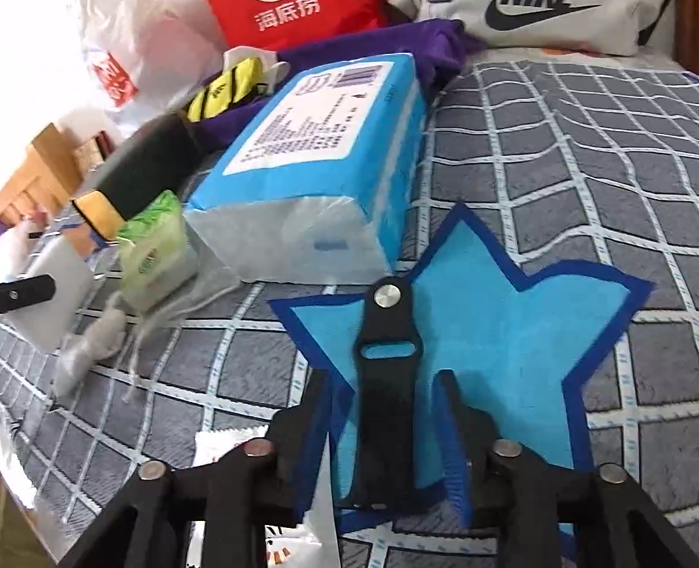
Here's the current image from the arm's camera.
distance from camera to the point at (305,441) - 80 mm
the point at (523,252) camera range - 144 mm
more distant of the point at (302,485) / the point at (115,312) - the point at (115,312)
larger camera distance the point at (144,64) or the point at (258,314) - the point at (144,64)
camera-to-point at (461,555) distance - 81 mm
